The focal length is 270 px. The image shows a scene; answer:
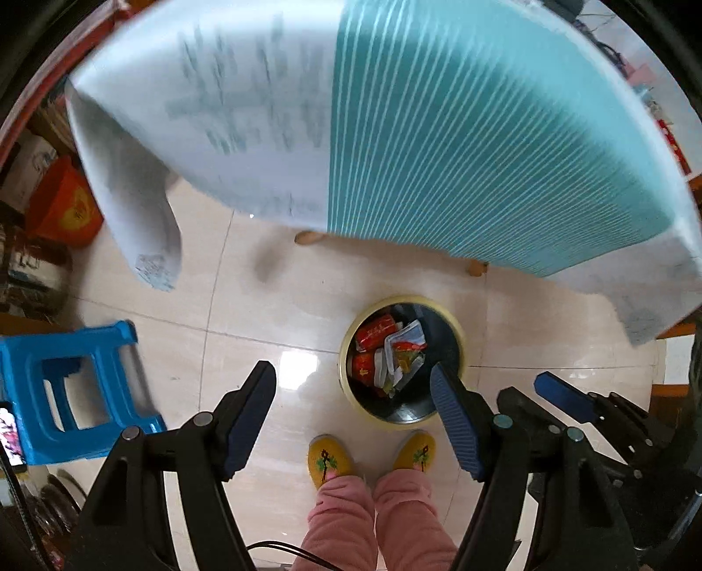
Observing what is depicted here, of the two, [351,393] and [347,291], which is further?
[347,291]

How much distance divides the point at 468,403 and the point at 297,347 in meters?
0.628

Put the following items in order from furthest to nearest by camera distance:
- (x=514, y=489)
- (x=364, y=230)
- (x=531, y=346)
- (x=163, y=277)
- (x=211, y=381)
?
(x=531, y=346), (x=211, y=381), (x=163, y=277), (x=364, y=230), (x=514, y=489)

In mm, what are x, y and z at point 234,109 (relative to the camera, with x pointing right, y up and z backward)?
(-59, 96, -105)

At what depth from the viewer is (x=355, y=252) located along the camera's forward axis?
2.414 ft

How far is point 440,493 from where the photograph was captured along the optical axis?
639 millimetres

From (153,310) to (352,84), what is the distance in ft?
2.749

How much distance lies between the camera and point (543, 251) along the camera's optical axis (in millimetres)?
189

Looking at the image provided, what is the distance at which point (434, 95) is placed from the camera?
0.087m

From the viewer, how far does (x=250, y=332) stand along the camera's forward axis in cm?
67.9

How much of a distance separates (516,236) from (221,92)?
0.220 m

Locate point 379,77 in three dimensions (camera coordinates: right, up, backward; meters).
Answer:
(0.012, 0.090, -0.083)

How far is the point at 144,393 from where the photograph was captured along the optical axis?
618mm

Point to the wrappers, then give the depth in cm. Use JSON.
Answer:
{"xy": [390, 353], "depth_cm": 55.5}

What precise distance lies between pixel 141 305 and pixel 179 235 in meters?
0.612

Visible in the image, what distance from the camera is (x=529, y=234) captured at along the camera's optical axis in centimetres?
17.2

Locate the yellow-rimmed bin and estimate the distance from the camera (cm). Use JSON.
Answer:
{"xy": [456, 327], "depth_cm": 47.8}

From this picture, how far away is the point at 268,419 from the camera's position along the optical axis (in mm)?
647

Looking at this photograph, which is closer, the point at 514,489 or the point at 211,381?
the point at 514,489
